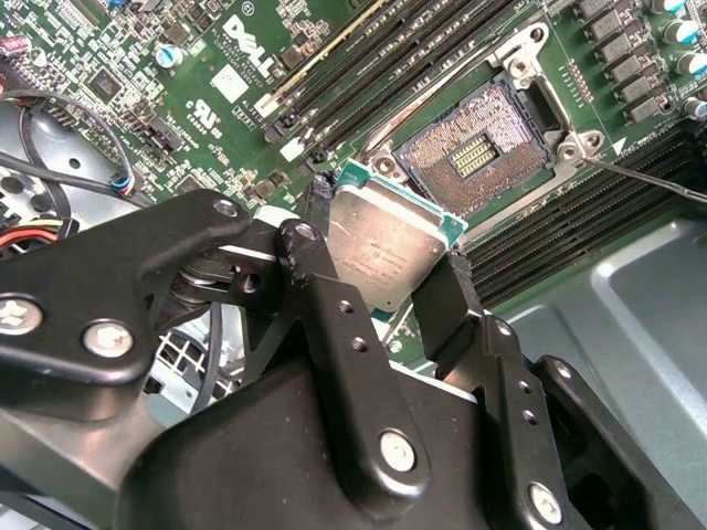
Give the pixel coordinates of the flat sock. no flat sock in this image
Is the surface at column 674, row 244 more than 34 centimetres from where the picture was taken? no
